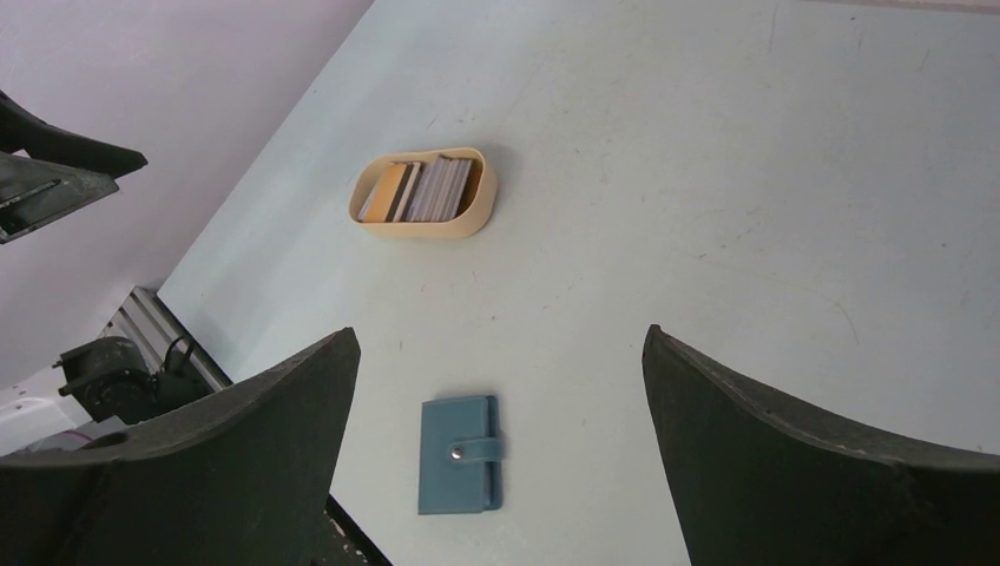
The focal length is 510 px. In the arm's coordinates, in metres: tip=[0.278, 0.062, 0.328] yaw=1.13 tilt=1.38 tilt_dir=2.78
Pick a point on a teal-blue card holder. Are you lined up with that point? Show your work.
Teal-blue card holder: pixel (460, 453)
Where the gripper would land if lowered straight down: (661, 466)
Gap right in the image ~ -0.174 m
Gap up in the image ~ 0.018 m
Image right, in the arm's axes = (cos(yaw), sin(yaw)) = (cos(1.13), sin(1.13)) = (0.427, 0.904)
Image up, in the arm's axes = (-sin(yaw), cos(yaw)) = (-0.904, 0.427)
Move = gap right * image right + gap up * image up = -0.174 * (0.427, 0.904) + 0.018 * (-0.904, 0.427) = (-0.091, -0.150) m
Target = tip + move = (0.278, 0.062) + (-0.091, -0.150) = (0.187, -0.088) m
Length of the move = sqrt((-0.091)**2 + (-0.150)**2) = 0.175 m
Lined up (within 0.02 m)? 0.175 >= 0.02, so no
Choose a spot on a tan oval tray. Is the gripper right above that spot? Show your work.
Tan oval tray: pixel (438, 225)
Where the gripper would land if lowered straight down: (661, 466)
Gap right in the image ~ -0.200 m
Gap up in the image ~ 0.260 m
Image right, in the arm's axes = (cos(yaw), sin(yaw)) = (cos(1.13), sin(1.13)) = (0.427, 0.904)
Image up, in the arm's axes = (-sin(yaw), cos(yaw)) = (-0.904, 0.427)
Move = gap right * image right + gap up * image up = -0.200 * (0.427, 0.904) + 0.260 * (-0.904, 0.427) = (-0.320, -0.070) m
Target = tip + move = (0.278, 0.062) + (-0.320, -0.070) = (-0.042, -0.008) m
Length of the move = sqrt((-0.320)**2 + (-0.070)**2) = 0.328 m
Lined up (within 0.02 m)? 0.328 >= 0.02, so no
